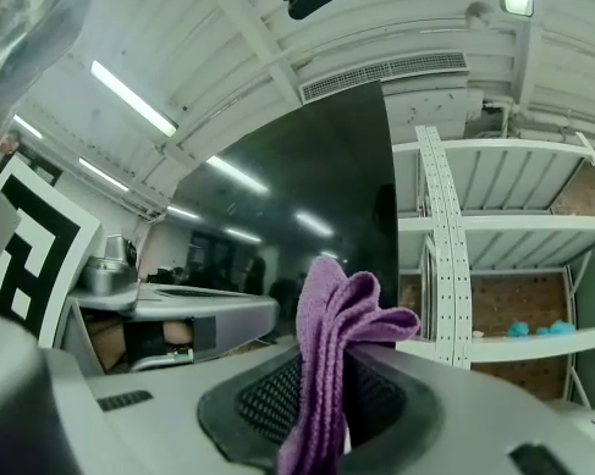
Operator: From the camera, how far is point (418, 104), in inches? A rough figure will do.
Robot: roughly 40in
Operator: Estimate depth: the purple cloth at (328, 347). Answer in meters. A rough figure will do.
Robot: roughly 0.08m
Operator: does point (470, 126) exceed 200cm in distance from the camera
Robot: no
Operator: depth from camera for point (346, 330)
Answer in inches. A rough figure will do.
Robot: roughly 3in
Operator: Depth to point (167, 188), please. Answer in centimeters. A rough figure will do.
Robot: roughly 336cm
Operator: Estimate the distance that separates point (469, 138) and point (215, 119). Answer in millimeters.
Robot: roughly 2510mm
